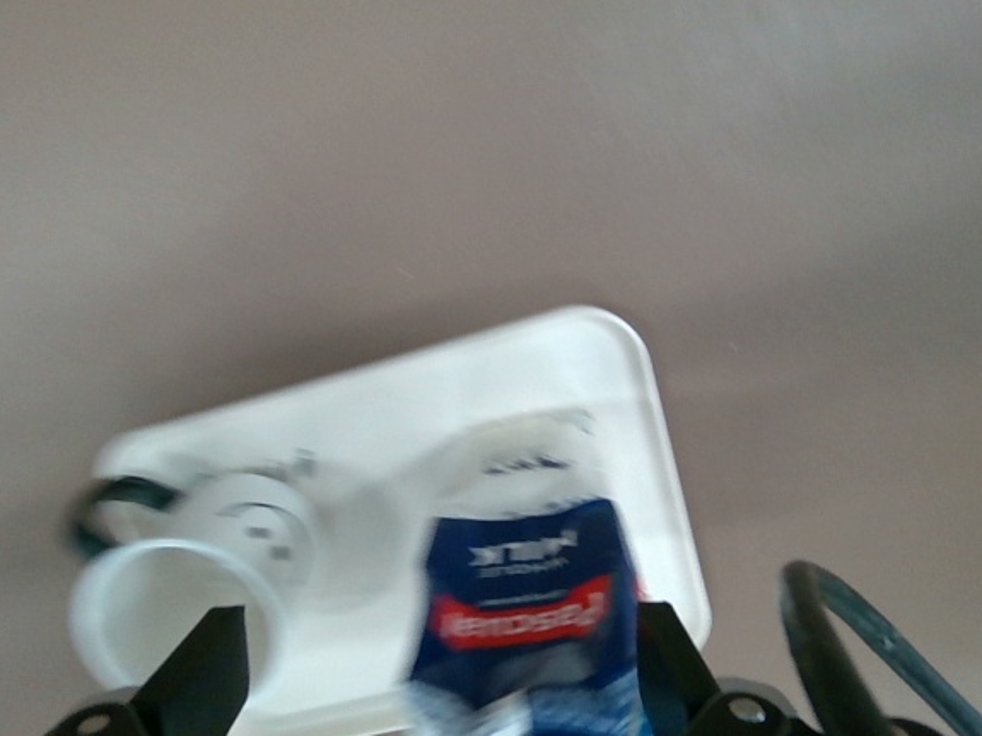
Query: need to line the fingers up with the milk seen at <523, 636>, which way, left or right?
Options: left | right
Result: right
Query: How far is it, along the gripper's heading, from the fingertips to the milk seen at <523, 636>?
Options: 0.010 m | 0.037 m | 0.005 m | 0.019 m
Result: 0.037 m
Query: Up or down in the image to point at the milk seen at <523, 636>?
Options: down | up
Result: down
